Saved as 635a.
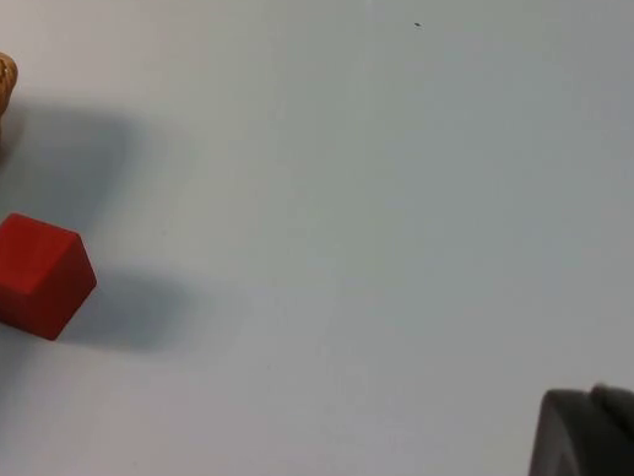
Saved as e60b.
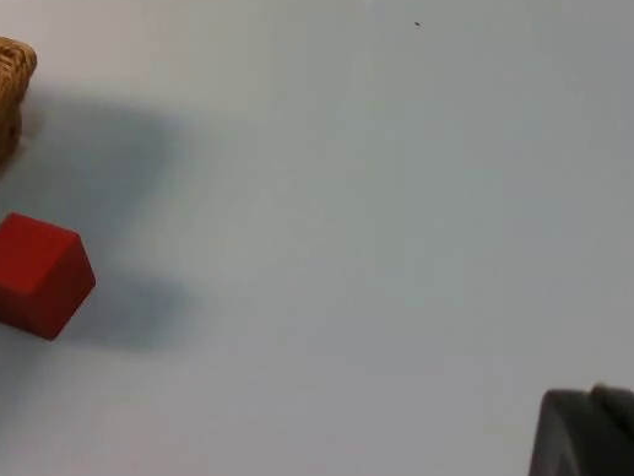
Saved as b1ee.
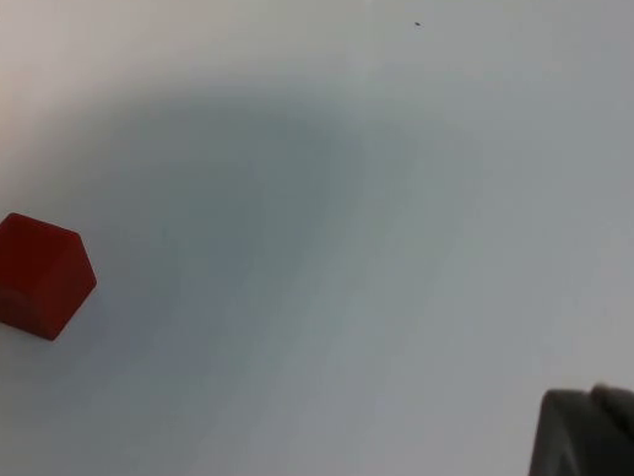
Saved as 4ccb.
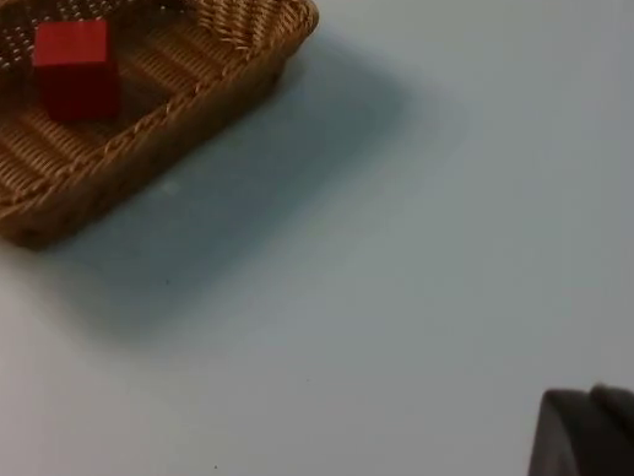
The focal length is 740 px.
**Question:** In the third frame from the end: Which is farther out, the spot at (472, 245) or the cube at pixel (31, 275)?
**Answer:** Looks like the spot at (472, 245).

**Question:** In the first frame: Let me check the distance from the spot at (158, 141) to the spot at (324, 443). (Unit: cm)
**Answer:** I'd say 28.5 cm.

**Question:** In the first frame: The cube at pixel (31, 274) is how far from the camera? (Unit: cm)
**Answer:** It's roughly 42.6 cm from the lens.

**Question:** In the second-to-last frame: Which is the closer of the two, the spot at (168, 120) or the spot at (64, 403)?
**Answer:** I'd say the spot at (64, 403).

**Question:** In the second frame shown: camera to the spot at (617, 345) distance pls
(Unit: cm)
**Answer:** Maybe 44.9 cm.

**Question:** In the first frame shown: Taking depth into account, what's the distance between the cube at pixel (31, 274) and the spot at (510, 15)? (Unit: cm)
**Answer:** roughly 48.3 cm

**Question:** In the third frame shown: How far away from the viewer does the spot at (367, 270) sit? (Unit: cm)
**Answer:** The camera is 49.1 cm from the spot at (367, 270).

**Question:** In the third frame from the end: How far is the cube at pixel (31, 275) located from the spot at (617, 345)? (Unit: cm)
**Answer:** Around 34.4 cm, point to point.

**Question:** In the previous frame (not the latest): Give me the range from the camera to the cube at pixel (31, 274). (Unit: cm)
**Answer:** 42.7 cm from the camera.

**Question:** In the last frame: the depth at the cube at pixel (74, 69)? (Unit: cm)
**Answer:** 52.2 cm, roughly.

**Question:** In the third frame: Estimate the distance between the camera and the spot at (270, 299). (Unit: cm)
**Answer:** About 47.6 cm from the camera.

